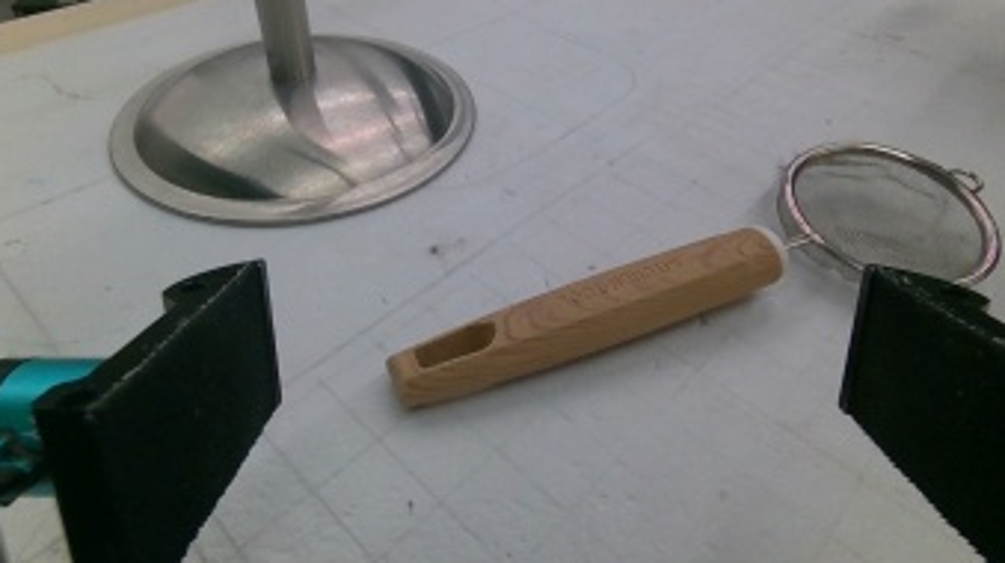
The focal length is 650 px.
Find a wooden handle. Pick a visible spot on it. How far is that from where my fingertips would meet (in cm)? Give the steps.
Where the fingertips would meet: at (550, 300), depth ~ 11.4 cm
Wooden handle: at (662, 288), depth ~ 18.6 cm
Forward = object depth - fingertip depth = 18.6 - 11.4 = 7.2 cm
Right of the fingertips ~ 3.9 cm
Down from the fingertips ~ 0.1 cm
Distance = sqrt(forward**2 + right**2 + down**2) = sqrt(7.2**2 + 3.9**2 + 0.1**2) = 8.2 cm
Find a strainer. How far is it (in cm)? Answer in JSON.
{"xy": [876, 208], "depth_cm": 24.6}
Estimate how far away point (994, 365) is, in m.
0.071
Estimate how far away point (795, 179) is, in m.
0.251
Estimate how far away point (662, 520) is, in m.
0.153
